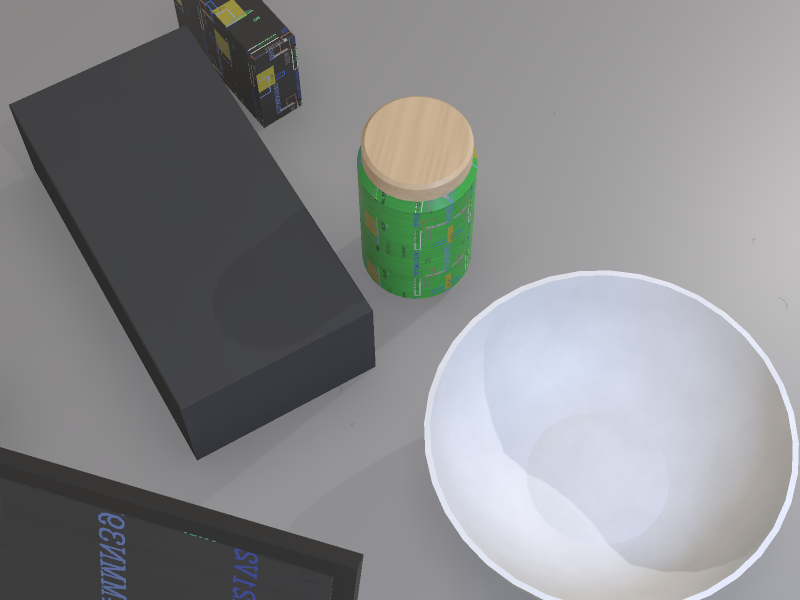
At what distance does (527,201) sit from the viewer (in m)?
0.894

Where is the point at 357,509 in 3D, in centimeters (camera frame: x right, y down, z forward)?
(-2.3, 11.2, 80.3)

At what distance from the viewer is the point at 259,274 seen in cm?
79.3

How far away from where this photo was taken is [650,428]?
32.23 inches

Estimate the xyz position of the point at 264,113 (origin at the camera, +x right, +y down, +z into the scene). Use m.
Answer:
(-0.082, -0.113, 0.907)

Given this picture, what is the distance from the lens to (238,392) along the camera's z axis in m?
0.776

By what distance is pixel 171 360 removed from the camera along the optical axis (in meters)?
0.769

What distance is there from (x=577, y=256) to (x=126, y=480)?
0.287 m

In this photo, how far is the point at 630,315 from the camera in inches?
32.02

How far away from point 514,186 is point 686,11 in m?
0.175

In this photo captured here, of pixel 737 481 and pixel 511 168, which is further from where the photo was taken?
pixel 511 168

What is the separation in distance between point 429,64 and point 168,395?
0.949 ft

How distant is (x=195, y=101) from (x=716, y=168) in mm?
313

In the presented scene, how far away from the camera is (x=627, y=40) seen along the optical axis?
37.41 inches

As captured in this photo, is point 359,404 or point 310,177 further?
point 310,177

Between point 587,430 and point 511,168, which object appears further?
point 511,168

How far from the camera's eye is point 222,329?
0.777 meters

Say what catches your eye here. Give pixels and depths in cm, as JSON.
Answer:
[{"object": "jar", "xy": [416, 196], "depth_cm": 76.5}, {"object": "bowl", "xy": [611, 440], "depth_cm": 81.6}]
